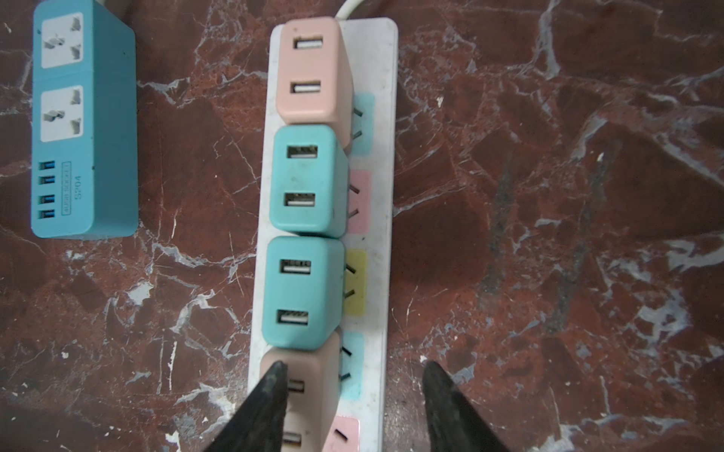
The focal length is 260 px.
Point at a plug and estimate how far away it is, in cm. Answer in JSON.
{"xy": [310, 165], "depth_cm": 10.0}
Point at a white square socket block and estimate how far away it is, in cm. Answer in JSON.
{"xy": [61, 102], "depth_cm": 17.5}
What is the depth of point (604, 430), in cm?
14.8
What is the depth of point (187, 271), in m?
0.19
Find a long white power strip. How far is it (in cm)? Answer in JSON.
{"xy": [370, 35], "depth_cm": 14.9}
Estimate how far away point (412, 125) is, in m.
0.17
